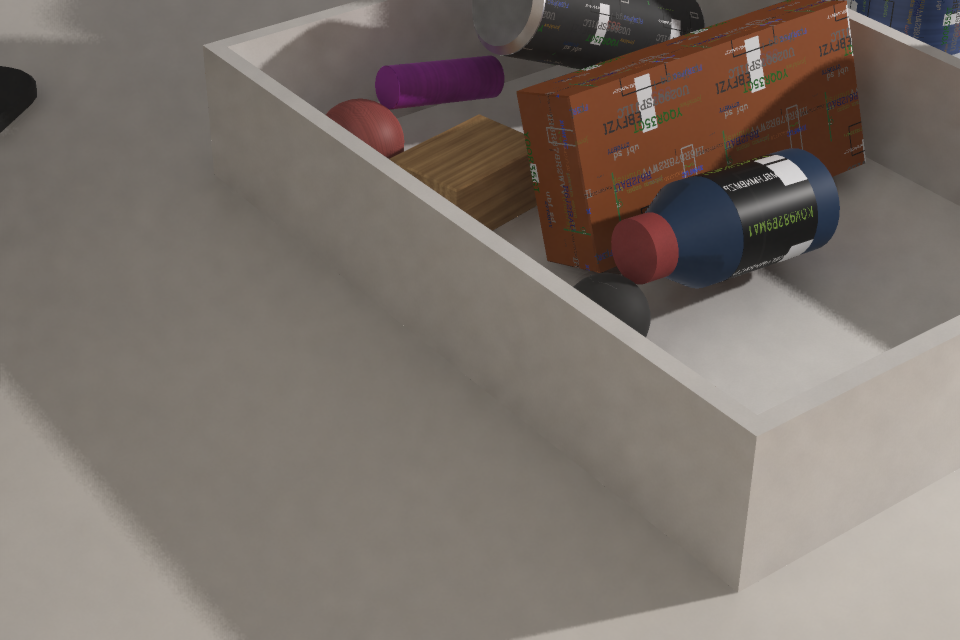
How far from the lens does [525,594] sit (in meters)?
0.663

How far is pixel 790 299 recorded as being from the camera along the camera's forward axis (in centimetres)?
82.7

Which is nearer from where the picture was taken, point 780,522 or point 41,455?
point 780,522

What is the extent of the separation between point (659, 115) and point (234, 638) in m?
0.332

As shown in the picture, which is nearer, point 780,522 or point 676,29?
point 780,522

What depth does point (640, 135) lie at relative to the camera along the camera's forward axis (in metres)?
0.821

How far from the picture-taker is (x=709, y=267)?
779mm

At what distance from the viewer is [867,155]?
0.942m

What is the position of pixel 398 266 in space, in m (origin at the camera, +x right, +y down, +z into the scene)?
(-0.037, -0.024, 0.797)

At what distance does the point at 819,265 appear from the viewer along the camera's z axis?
2.797 feet

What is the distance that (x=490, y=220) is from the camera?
0.871 meters

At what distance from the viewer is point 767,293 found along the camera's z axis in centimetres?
83.1

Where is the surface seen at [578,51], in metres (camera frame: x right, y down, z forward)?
(0.051, -0.140, 0.909)

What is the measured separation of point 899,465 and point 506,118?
1.192 ft

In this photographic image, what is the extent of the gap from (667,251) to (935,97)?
21.1cm

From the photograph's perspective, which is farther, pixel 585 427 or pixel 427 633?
pixel 585 427

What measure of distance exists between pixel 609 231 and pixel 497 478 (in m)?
0.156

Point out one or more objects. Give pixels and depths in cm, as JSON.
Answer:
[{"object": "bottle", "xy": [730, 221], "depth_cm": 77.5}, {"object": "box", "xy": [687, 118], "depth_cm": 83.6}]
